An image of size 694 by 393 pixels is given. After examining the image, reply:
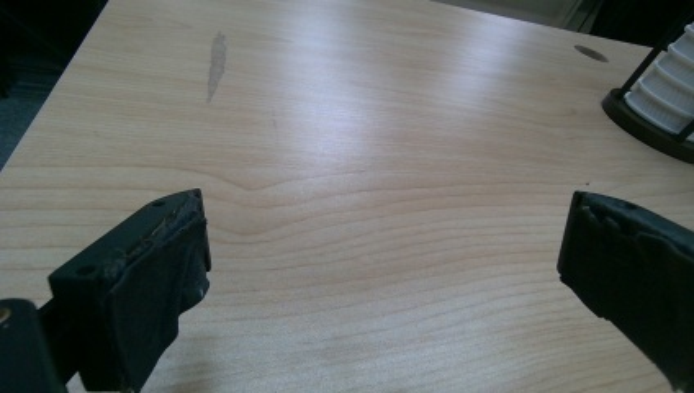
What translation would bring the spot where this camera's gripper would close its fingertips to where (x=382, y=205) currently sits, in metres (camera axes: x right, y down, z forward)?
(0.007, 0.002, 0.062)

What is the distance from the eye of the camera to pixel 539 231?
0.19 m

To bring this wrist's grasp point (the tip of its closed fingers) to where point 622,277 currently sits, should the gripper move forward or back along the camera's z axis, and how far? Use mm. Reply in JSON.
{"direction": "back", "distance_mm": 41}

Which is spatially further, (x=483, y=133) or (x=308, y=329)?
(x=483, y=133)

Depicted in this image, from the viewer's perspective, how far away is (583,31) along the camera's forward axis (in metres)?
1.62

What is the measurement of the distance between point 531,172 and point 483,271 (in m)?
0.10

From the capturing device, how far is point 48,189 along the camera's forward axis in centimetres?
13.6

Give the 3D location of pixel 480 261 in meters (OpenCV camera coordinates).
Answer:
(0.061, 0.030, 0.163)

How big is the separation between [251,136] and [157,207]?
0.384ft

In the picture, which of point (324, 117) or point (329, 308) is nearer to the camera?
point (329, 308)

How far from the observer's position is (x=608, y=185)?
24.0cm

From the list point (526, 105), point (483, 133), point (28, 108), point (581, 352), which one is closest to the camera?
point (581, 352)

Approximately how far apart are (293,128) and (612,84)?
16.10 inches

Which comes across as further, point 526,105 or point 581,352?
point 526,105

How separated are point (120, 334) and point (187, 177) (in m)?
0.11

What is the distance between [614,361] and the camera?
0.469ft

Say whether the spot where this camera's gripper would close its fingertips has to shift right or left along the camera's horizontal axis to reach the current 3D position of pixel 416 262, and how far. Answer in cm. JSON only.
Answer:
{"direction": "right", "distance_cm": 2.0}

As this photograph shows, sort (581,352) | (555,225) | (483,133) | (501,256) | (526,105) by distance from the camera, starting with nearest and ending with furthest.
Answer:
1. (581,352)
2. (501,256)
3. (555,225)
4. (483,133)
5. (526,105)

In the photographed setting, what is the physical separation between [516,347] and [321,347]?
0.08 metres

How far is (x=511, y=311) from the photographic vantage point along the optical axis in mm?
147

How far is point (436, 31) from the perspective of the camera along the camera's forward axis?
382mm

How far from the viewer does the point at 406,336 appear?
0.13 m

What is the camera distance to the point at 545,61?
1.329ft

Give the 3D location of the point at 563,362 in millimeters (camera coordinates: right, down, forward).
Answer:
(84, 64, 136)

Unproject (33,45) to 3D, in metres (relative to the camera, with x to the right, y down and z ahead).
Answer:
(-1.000, -0.485, 1.127)

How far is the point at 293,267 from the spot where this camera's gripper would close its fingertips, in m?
0.05

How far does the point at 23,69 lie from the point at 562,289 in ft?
5.17
